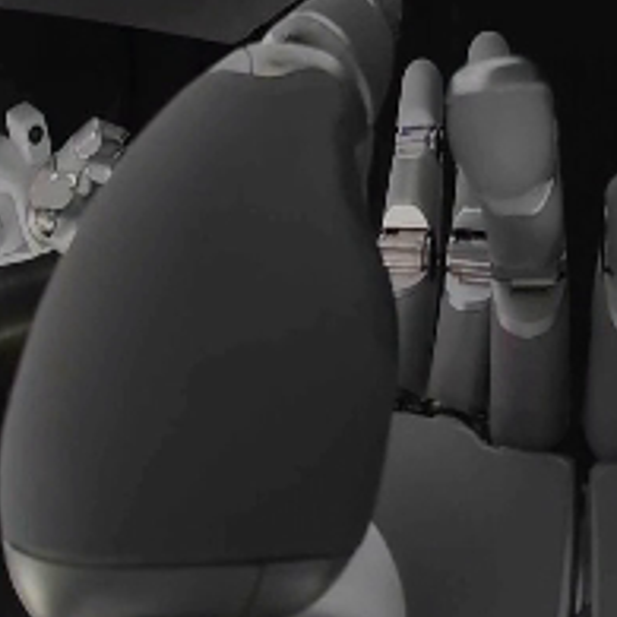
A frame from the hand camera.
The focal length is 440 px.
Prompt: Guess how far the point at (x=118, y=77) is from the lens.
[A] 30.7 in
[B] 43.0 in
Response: [B] 43.0 in

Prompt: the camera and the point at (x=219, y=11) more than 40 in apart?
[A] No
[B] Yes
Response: [A] No

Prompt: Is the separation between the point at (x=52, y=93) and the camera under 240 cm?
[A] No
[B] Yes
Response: [B] Yes

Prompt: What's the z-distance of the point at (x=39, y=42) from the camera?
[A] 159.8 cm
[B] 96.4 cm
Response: [B] 96.4 cm

